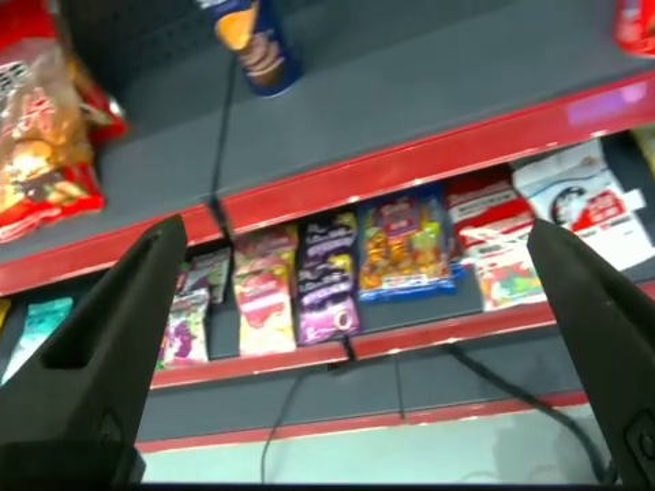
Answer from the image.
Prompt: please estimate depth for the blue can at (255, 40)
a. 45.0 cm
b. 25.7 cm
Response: a

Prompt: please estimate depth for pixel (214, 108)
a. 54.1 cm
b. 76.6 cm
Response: a

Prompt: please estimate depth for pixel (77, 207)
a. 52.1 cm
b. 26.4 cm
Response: a

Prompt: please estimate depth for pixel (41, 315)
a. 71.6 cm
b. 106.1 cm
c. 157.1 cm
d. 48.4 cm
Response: b

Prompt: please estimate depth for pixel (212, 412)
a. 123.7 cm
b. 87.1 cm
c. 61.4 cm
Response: a

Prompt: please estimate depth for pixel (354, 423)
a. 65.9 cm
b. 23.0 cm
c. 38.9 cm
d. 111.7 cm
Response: d

